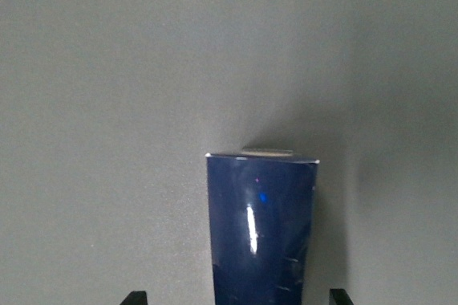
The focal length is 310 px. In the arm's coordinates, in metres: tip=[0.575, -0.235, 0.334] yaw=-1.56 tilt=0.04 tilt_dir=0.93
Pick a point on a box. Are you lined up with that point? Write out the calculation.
Box: pixel (261, 266)
Spot straight below the gripper: (235, 290)
Offset right in the image ≈ 0.014 m
Offset up in the image ≈ 0.023 m
Image right, in the arm's axes = (cos(yaw), sin(yaw)) = (cos(-1.56), sin(-1.56)) = (0.011, -1.000)
Image up, in the arm's axes = (-sin(yaw), cos(yaw)) = (1.000, 0.011)
Move = offset right · image right + offset up · image up = 0.014 · (0.011, -1.000) + 0.023 · (1.000, 0.011) = (0.023, -0.014) m
New position = tip + move = (0.575, -0.235) + (0.023, -0.014) = (0.598, -0.249) m
Length of the move = √(0.023² + (-0.014)²) = 0.027 m
Lined up (within 0.02 m)? 0.027 ≥ 0.02, so no
